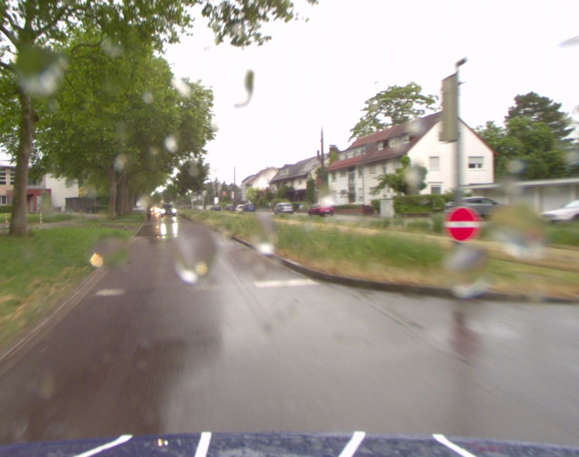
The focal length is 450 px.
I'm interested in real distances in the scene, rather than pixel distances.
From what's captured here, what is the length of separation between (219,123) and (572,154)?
5854 centimetres

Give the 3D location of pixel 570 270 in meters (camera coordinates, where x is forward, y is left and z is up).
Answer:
(11.46, -5.99, -0.90)

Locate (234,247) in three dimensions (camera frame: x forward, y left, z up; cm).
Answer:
(1612, 211, -69)

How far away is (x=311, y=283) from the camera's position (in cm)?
898

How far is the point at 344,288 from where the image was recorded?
8312 millimetres

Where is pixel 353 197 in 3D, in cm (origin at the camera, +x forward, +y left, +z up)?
(6237, -765, 418)

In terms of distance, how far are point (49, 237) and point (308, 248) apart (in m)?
10.9

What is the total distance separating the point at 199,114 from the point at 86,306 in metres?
32.6

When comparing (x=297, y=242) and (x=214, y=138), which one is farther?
(x=214, y=138)

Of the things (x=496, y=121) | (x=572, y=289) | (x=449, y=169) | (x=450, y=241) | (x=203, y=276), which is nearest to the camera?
(x=450, y=241)

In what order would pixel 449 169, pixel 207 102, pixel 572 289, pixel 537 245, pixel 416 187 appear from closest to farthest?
pixel 572 289, pixel 537 245, pixel 207 102, pixel 416 187, pixel 449 169

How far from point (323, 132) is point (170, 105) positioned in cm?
2611

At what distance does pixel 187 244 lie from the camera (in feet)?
58.2

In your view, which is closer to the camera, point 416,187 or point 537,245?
point 537,245

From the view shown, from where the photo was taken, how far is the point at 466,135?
50829mm

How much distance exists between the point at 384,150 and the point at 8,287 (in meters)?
50.9

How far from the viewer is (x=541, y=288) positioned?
8.81 metres

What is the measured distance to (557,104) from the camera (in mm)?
84693

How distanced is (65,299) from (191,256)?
644cm

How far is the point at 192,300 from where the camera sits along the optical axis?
25.0 ft

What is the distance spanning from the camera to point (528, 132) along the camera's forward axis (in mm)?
77352

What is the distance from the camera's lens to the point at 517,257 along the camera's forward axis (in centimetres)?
1224

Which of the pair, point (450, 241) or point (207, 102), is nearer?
point (450, 241)
